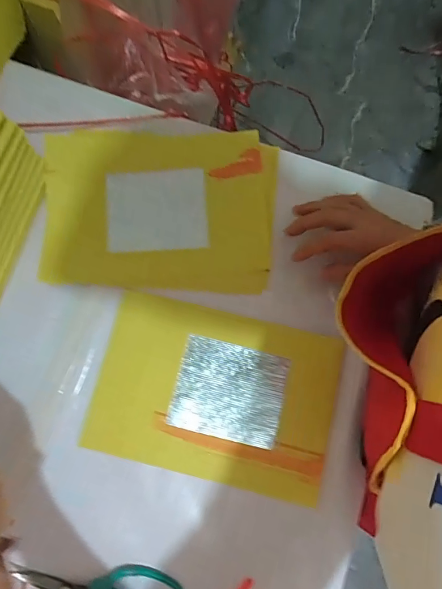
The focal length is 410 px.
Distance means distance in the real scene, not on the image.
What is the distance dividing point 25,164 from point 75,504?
34.0cm

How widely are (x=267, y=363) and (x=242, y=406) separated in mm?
48

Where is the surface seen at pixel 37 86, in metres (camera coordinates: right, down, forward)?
(-0.211, -0.239, 0.471)

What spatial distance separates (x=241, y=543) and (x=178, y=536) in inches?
2.29

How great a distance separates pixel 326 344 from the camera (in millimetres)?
407

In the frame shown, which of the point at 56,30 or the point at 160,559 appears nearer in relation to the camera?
the point at 160,559

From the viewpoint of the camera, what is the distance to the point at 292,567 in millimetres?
367

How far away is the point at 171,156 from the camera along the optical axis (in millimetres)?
458

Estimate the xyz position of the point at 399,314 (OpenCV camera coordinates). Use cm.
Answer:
(15.2, 1.7, 34.9)

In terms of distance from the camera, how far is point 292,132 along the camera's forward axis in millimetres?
1497

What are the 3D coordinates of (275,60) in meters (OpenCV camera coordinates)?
(0.211, -0.904, 1.583)

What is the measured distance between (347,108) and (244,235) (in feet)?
4.48

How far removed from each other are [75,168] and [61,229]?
0.07 metres

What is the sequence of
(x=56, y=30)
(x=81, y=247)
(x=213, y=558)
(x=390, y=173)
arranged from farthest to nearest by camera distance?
(x=390, y=173) > (x=56, y=30) > (x=81, y=247) > (x=213, y=558)

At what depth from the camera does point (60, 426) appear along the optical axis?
393 mm

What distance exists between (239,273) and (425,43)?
5.698 feet

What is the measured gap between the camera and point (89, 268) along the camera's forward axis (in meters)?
0.42

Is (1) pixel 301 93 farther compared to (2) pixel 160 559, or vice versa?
(1) pixel 301 93

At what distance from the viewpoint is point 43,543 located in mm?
374

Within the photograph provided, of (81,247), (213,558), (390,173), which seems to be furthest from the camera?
(390,173)

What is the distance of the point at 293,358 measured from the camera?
0.41 metres

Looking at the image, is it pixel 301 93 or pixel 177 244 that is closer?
pixel 177 244

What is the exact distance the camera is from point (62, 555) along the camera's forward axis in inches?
14.75
